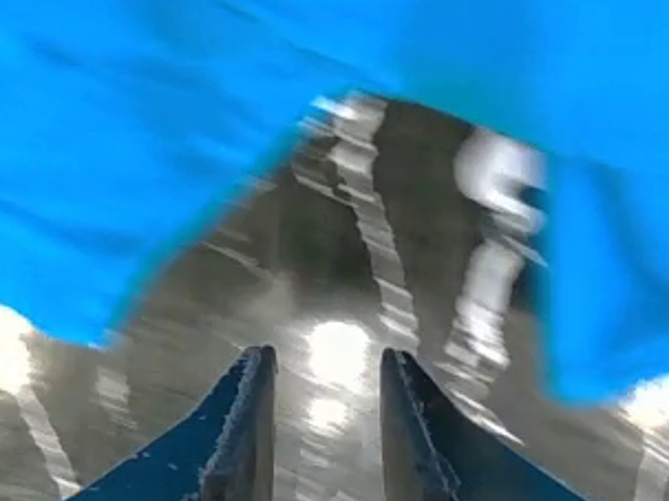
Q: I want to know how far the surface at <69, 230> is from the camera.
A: 17.4 centimeters
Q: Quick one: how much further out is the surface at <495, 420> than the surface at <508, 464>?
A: 9.8 centimeters
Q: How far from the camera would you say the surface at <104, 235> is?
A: 17.5 centimeters
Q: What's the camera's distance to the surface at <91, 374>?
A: 18.9 centimeters
